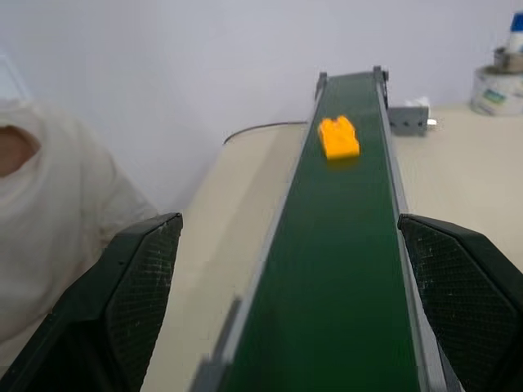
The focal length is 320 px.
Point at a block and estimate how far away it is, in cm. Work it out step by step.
Location: (338, 137)
Endpoints: (321, 141), (356, 134)
Span in the image = sqrt((356 - 321)^2 + (141 - 134)^2) = 36 px
Physical span: about 3.5 cm
Distance from the camera = focal length * physical span / span in the image = 320 * 3.5 / 36 = 31.1 cm
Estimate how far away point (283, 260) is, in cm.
20.4
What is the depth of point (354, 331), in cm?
15.2
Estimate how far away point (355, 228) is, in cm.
21.8
